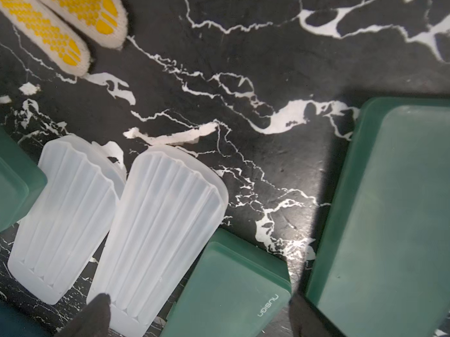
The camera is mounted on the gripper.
Query: Are my fingertips within 15 centimeters of the frosted white pencil case at (172, 207)?
Result: yes
Query: Are my fingertips within 3 centimeters of the green case at (235, 294)?
Result: no
